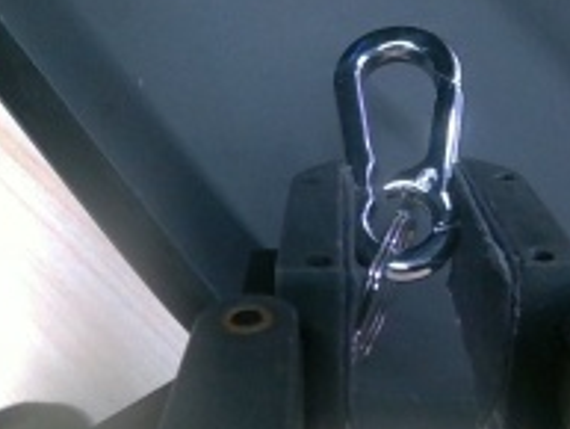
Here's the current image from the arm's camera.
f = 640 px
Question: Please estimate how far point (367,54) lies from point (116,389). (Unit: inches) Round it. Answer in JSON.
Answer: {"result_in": 4}

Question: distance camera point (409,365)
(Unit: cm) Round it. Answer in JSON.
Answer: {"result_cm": 17}

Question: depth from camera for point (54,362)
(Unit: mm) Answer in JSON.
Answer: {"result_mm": 174}

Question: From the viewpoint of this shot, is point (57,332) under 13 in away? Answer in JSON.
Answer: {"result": true}

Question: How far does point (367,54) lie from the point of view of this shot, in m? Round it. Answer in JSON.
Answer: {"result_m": 0.11}

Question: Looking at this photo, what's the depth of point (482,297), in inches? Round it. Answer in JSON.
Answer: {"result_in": 3}

